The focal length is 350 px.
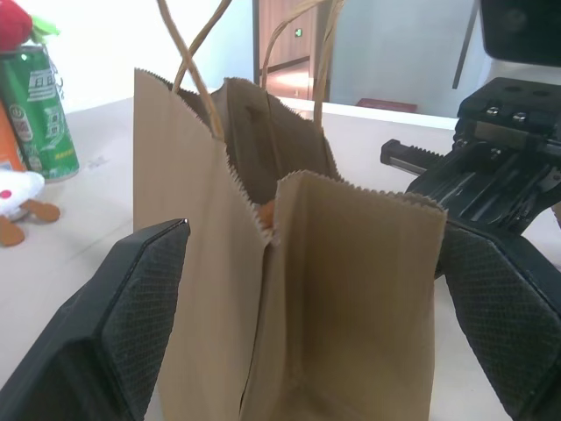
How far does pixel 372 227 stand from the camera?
0.088 metres

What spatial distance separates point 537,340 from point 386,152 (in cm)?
14.6

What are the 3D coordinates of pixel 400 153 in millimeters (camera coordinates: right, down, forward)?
(66, -31, 190)

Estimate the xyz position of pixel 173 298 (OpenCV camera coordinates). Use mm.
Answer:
(-26, 22, 85)

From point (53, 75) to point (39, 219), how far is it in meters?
0.169

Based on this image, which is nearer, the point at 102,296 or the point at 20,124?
the point at 102,296

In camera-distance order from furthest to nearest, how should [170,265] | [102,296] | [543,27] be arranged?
[543,27] → [170,265] → [102,296]

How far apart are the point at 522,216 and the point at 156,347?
137 millimetres

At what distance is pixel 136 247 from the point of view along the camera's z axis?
7.4cm

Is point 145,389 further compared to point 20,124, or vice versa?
point 20,124

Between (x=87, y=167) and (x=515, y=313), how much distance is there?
48.9cm

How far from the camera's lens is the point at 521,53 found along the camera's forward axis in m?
0.132

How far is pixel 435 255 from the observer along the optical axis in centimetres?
8.4

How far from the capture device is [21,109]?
14.63 inches

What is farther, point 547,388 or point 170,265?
point 170,265

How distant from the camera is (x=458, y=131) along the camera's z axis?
155 millimetres

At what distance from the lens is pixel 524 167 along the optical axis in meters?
0.136

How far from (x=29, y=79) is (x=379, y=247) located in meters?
0.429

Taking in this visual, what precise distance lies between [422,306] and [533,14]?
112 mm

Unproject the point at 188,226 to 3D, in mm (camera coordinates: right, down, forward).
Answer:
(-25, 4, 95)

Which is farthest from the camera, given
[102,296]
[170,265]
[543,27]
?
[543,27]

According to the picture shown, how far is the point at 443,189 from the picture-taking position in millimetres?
132

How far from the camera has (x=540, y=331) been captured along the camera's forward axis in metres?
0.061
